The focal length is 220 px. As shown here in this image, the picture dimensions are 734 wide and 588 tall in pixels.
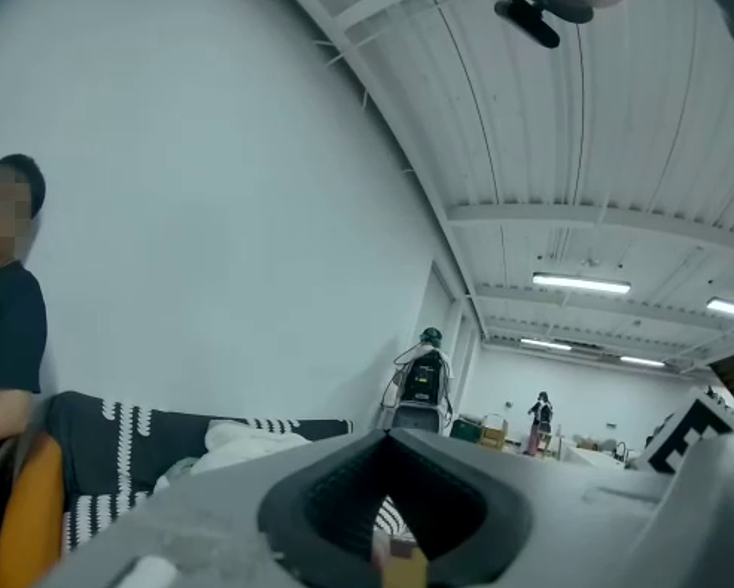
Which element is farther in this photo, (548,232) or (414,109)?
(548,232)

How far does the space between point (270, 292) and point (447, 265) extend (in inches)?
96.09

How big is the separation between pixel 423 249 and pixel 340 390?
1578 millimetres

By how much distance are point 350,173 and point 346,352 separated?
1.140 m

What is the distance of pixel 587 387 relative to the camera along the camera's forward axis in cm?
334.0

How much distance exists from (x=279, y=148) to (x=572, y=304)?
3.888m

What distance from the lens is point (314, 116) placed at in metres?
1.102

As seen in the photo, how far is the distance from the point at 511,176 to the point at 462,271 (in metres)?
1.564

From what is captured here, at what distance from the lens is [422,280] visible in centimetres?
227.1

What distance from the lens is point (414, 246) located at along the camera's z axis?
6.879ft

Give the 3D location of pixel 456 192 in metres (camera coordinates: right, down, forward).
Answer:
(0.880, -1.034, 2.100)

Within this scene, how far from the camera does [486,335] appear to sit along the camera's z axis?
4869 mm

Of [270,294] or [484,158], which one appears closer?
[270,294]

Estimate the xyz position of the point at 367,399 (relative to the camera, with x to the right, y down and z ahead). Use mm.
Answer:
(-6, 816, 1632)

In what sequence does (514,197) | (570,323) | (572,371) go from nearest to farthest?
(514,197) < (570,323) < (572,371)

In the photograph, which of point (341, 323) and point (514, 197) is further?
point (514, 197)

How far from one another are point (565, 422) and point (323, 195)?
18.991 feet

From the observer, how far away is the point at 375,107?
151.7 cm

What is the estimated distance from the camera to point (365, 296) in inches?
61.15

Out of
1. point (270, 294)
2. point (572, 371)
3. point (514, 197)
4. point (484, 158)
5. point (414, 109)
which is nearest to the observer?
point (270, 294)

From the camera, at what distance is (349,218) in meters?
1.379

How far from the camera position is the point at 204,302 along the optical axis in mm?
770

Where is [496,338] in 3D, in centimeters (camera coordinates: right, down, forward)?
(317.8, 106.0, 497.8)
